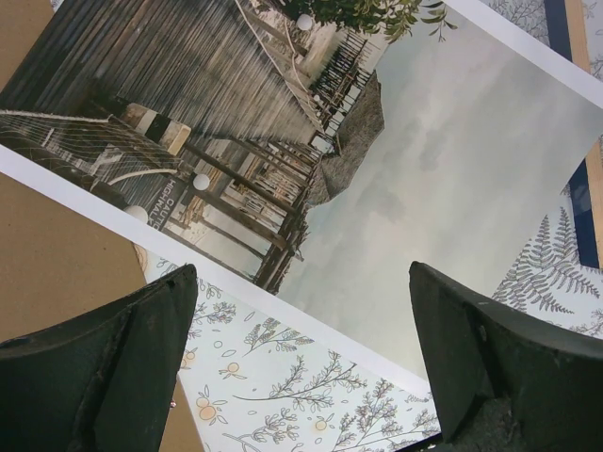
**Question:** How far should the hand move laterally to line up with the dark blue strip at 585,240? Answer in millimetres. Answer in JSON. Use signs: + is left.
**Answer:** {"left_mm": -245}

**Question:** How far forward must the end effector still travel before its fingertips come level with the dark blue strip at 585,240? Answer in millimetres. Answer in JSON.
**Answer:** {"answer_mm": 114}

